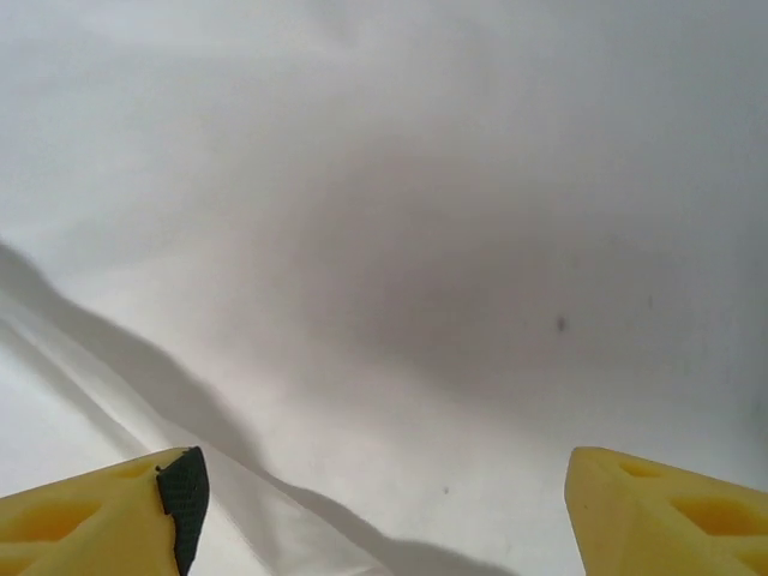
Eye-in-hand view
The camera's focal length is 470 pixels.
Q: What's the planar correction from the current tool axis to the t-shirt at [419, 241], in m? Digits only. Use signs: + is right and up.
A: [0.011, 0.021]
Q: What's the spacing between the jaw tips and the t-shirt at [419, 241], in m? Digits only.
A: 0.080
